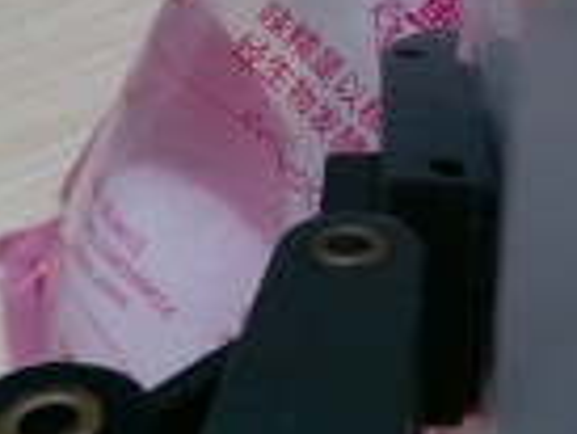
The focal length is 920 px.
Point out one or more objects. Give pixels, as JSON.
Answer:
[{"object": "bag", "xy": [364, 27]}]

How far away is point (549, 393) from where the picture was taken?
6.6cm

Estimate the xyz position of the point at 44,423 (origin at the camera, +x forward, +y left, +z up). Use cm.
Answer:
(6.7, 1.6, -1.4)

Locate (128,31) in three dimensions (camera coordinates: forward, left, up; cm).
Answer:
(28.1, 4.7, 5.6)

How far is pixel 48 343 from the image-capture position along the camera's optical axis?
223 mm

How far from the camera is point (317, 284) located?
7.2 cm

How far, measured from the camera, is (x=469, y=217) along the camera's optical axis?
0.259 feet

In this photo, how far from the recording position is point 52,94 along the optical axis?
0.884 feet

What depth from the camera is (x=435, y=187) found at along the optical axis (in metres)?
0.079

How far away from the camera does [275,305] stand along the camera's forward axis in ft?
0.232

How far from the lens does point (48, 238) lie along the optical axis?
240 mm
